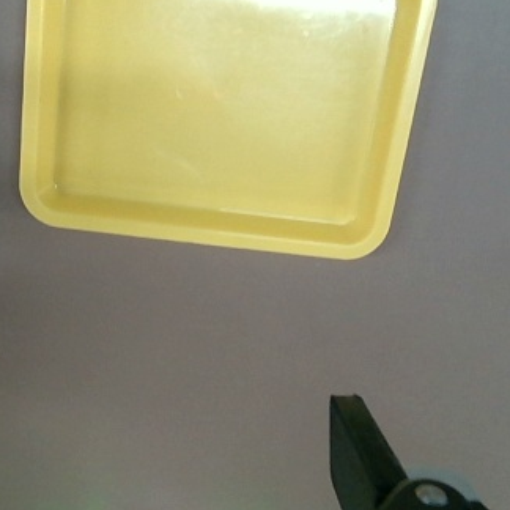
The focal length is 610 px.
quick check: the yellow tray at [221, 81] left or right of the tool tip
right
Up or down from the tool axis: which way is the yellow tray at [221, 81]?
up
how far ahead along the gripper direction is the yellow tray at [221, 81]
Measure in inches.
15.4 inches
